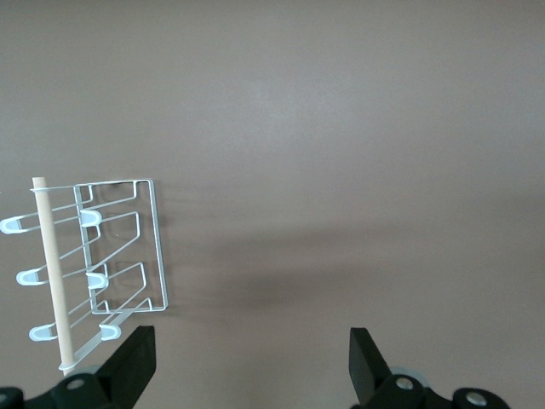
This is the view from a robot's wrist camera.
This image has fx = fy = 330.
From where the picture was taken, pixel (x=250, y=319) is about 57.5 cm away.
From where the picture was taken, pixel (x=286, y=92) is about 51.8 cm away.
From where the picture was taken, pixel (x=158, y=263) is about 56.5 cm away.
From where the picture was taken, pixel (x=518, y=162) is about 51.9 cm away.
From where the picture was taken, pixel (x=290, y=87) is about 51.7 cm away.
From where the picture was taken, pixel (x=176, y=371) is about 59.5 cm away.
